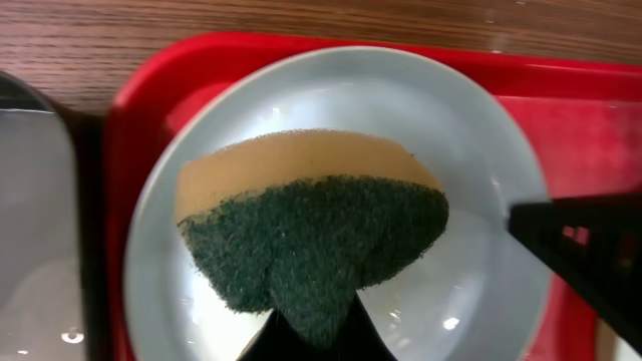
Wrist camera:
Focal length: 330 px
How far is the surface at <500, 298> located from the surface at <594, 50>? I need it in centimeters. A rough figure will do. Around 14 cm.
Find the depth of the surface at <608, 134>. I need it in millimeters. About 180 mm.
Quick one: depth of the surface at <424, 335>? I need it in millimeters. It's about 166 mm away.
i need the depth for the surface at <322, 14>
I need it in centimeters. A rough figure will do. It's about 14 cm away.
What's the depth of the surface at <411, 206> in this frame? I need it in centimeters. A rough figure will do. Estimated at 7 cm.
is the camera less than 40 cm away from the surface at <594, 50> yes
